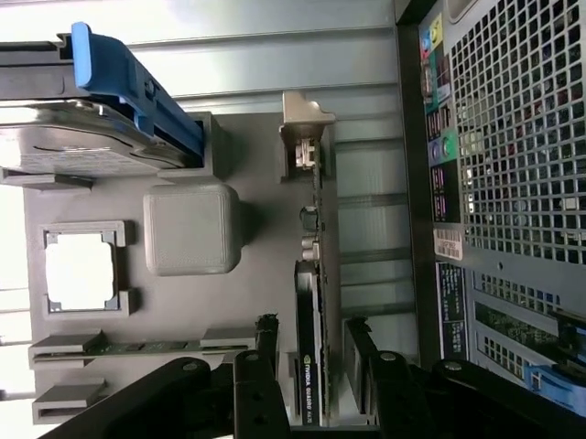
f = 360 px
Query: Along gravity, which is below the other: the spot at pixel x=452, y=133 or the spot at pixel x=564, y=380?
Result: The spot at pixel x=452, y=133
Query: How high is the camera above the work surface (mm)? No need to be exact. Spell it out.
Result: Two hundred fifty-five millimetres
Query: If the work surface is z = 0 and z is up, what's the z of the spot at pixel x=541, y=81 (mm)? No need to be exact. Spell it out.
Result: One hundred twenty-five millimetres
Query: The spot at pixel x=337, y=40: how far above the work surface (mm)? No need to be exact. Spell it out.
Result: Zero millimetres
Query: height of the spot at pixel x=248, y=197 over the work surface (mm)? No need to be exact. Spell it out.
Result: Zero millimetres
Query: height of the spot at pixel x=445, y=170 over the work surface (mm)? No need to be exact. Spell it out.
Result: Thirty-nine millimetres
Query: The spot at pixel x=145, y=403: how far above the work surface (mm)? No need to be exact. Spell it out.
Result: One hundred seventy-three millimetres
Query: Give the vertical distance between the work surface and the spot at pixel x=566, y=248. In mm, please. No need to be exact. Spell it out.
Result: One hundred thirty millimetres
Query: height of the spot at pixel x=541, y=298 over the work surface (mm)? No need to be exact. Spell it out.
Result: One hundred fourteen millimetres
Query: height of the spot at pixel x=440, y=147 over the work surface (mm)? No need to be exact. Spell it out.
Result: Thirty-six millimetres
